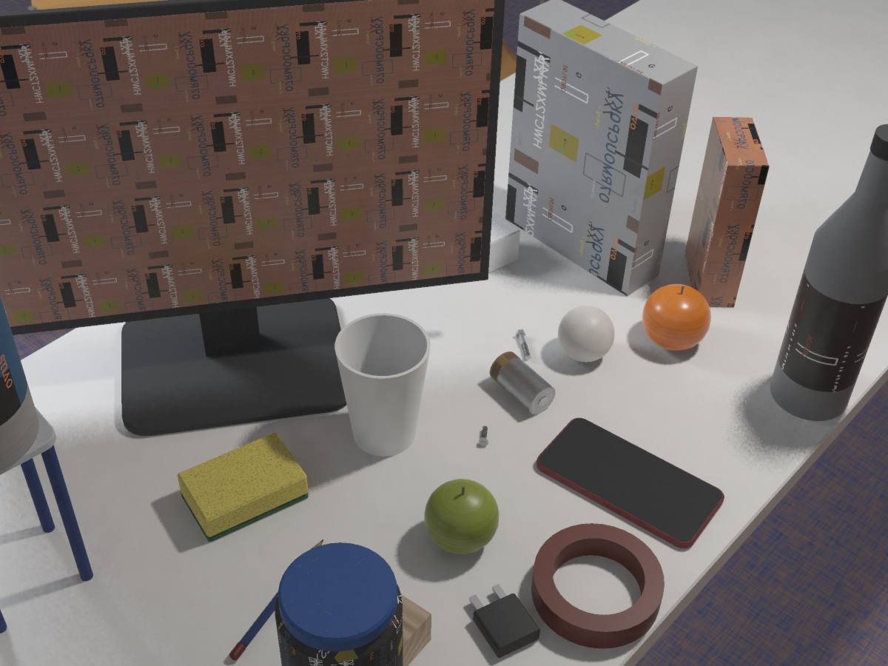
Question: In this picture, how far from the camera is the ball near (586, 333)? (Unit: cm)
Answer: The picture puts the ball near (586, 333) at a depth of 114.2 centimetres.

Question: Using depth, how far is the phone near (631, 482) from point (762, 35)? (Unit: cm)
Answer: A string stretched from the phone near (631, 482) to point (762, 35) would measure 90.2 centimetres.

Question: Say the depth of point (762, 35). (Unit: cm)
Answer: The picture puts point (762, 35) at a depth of 169.3 centimetres.

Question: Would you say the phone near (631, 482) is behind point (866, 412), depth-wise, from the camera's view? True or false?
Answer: false

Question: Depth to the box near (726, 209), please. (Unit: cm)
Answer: The box near (726, 209) has a depth from the camera of 115.9 centimetres.

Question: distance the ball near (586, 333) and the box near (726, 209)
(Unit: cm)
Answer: The estimated distance from the box near (726, 209) to the ball near (586, 333) is 18.8 centimetres.

